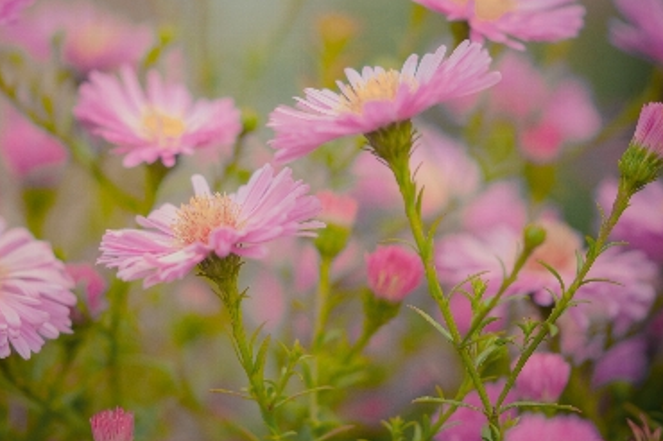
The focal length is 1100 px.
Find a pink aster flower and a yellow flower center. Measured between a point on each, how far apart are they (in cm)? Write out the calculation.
Pink aster flower: pixel (378, 99), depth ≈ 17.0 cm
Yellow flower center: pixel (373, 90), depth ≈ 18.1 cm
Gap across the image ≈ 0.2 cm
Depth gap = 18.1 − 17.0 = 1.1 cm
Straight-line distance = √(gap across the image² + depth gap²) = √(0.2² + 1.1²) = 1.1 cm
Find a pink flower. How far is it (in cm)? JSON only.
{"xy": [212, 228], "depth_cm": 17.5}
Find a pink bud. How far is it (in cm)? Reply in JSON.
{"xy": [393, 273], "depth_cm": 19.2}
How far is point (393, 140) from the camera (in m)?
0.171
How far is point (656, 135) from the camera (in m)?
0.170
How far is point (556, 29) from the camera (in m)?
0.195
